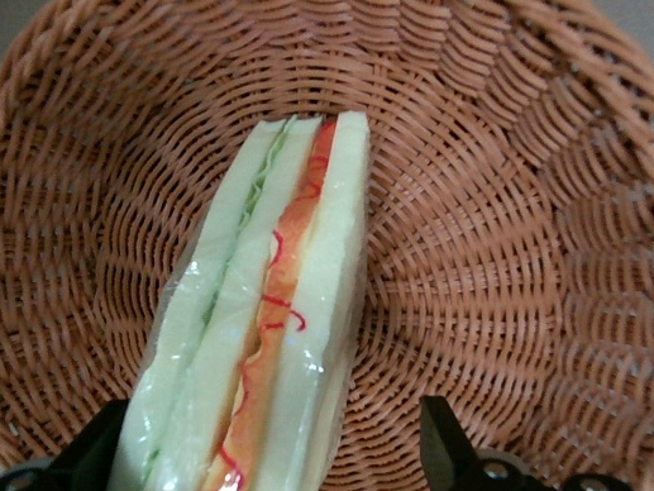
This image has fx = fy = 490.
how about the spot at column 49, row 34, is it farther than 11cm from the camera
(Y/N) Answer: Y
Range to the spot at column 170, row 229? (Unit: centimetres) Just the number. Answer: 22.8
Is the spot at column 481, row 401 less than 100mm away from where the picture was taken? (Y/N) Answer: N
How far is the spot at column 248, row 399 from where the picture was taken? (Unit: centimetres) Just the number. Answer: 12.8
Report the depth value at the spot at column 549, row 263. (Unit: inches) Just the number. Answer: 7.6
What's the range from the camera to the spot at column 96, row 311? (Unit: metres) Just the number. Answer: 0.244
